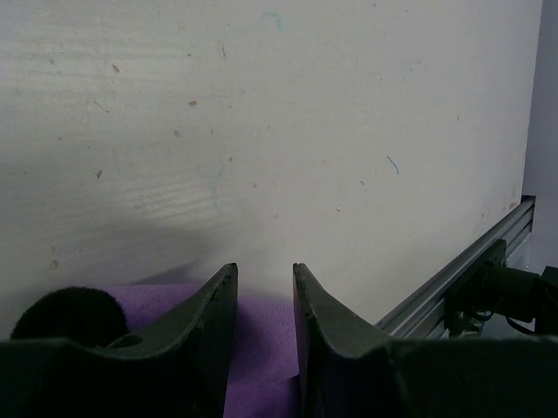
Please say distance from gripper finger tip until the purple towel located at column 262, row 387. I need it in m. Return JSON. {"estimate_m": 0.077}
